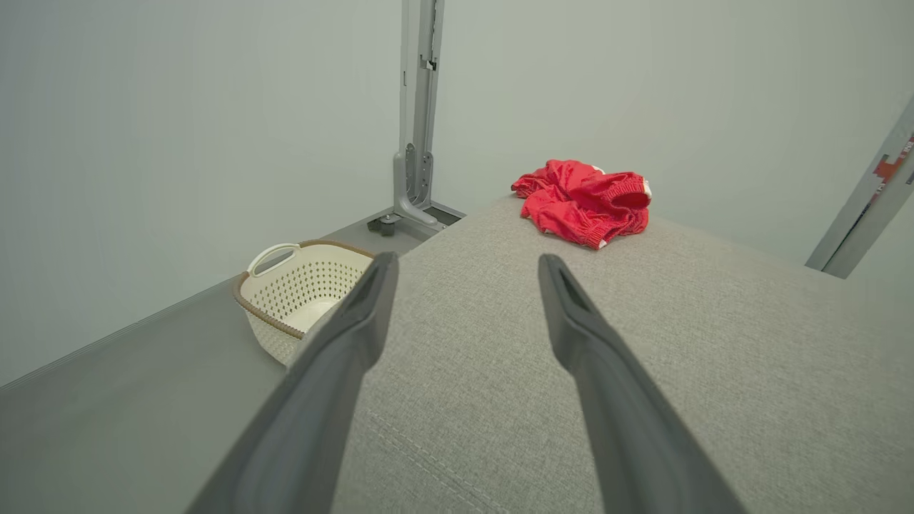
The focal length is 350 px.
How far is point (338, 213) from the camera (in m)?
0.910
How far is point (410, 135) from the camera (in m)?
1.026
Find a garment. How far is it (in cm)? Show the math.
Pixel: (585, 203)
Endpoints: (512, 190), (648, 217)
Size in pixels = √((648 − 512)² + (217 − 190)²) = 139 px
Actual size ≈ 20.0 cm
Distance from the camera = focal length × actual size ÷ size in pixels = 350 × 20.0 ÷ 139 = 50.4 cm
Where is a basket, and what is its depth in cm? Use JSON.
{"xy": [300, 293], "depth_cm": 74.9}
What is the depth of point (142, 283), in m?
0.584
